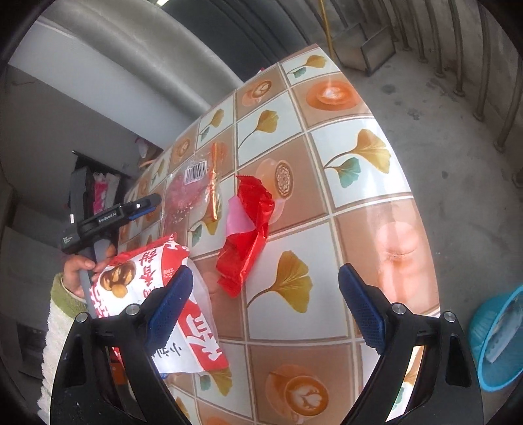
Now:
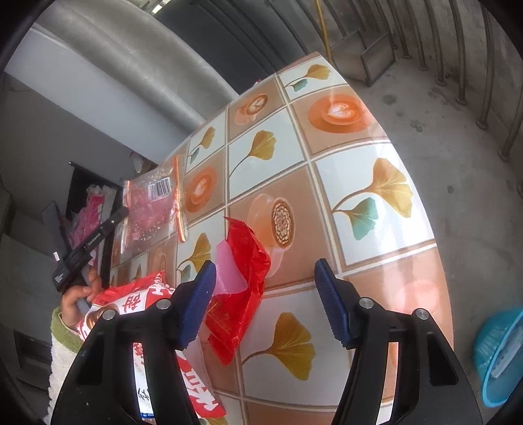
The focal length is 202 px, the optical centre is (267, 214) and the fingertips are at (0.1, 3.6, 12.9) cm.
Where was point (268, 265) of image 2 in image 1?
[272, 209]
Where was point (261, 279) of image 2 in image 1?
[266, 218]
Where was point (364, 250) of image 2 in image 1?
[350, 196]
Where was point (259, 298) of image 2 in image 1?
[264, 241]
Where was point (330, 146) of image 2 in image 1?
[323, 120]
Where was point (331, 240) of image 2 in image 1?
[323, 189]
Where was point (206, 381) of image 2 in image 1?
[212, 329]
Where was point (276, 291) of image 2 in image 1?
[278, 234]
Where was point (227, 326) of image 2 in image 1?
[236, 264]
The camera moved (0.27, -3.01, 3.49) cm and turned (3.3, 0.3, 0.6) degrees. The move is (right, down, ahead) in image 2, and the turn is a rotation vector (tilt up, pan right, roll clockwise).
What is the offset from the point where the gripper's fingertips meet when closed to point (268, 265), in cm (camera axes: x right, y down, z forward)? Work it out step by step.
Same point in image 1: (272, 209)
Lens distortion: small
With the camera's turn undone = (272, 209) rotated by (-3.3, -0.3, -0.6) degrees = (271, 221)
Disparity in y = 221 − 265 = -44 px
Pixels from centre = 221 − 214 = 7 px
Depth = (focal length × move down − pixels from centre × move ahead) / disparity = (202 × (-3.01) − 7 × 3.49) / (-44) = (-608.02 − 24.43) / (-44) = -632.45 / (-44) = 14.4 cm
Right of the camera = (x − centre x) × depth / focal length = (268 − 267) × 14.4 / 202 = 0.1 cm
Down from the camera = (y − centre y) × depth / focal length = (265 − 214) × 14.4 / 202 = 3.6 cm
From the fingertips = (right, down, depth) − fingertips = (0.1, 3.6, 14.4) − (0.1, 3.6, 12.9) = (0.0, 0.0, 1.5) cm
Would the fingertips close on that exact spot? maybe
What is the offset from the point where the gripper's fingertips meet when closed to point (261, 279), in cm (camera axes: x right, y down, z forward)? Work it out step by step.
Same point in image 1: (266, 218)
Lens distortion: small
With the camera's turn undone = (266, 218) rotated by (-3.3, -0.3, -0.6) degrees = (265, 230)
Disparity in y = 230 − 279 = -49 px
Pixels from centre = 230 − 214 = 16 px
Depth = (focal length × move down − pixels from centre × move ahead) / disparity = (202 × (-3.01) − 16 × 3.49) / (-49) = (-608.02 − 55.84) / (-49) = -663.86 / (-49) = 13.5 cm
Right of the camera = (x − centre x) × depth / focal length = (261 − 267) × 13.5 / 202 = -0.4 cm
Down from the camera = (y − centre y) × depth / focal length = (279 − 214) × 13.5 / 202 = 4.3 cm
From the fingertips = (right, down, depth) − fingertips = (-0.4, 4.3, 13.5) − (0.1, 3.6, 12.9) = (-0.5, 0.7, 0.6) cm
Would the fingertips close on that exact spot? maybe
